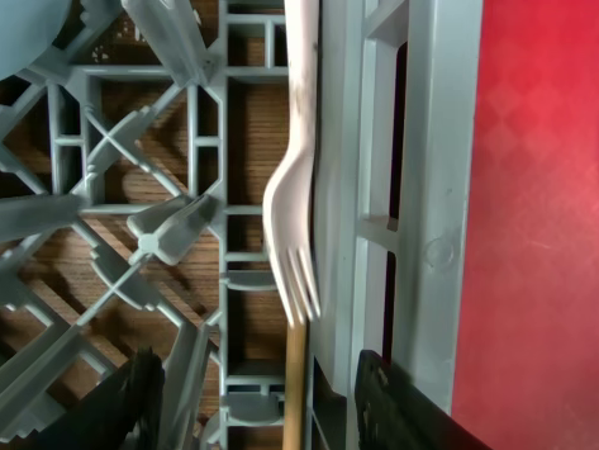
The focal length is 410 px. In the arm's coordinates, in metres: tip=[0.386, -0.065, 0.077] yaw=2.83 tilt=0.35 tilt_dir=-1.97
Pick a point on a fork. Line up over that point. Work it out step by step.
Fork: pixel (286, 198)
Going straight down, the gripper lands at: (253, 299)
Offset right in the image ≈ 0.011 m
Offset up in the image ≈ 0.038 m
Image right, in the arm's axes = (cos(yaw), sin(yaw)) = (cos(2.83), sin(2.83)) = (-0.952, 0.307)
Image up, in the arm's axes = (-sin(yaw), cos(yaw)) = (-0.307, -0.952)
Move = offset right × image right + offset up × image up = 0.011 × (-0.952, 0.307) + 0.038 × (-0.307, -0.952) = (-0.022, -0.033) m
New position = tip + move = (0.386, -0.065) + (-0.022, -0.033) = (0.364, -0.098) m
Distance to move = √((-0.022)² + (-0.033)²) = 0.040 m
Lined up to begin with (within 0.02 m)? 0.040 ≥ 0.02, so no
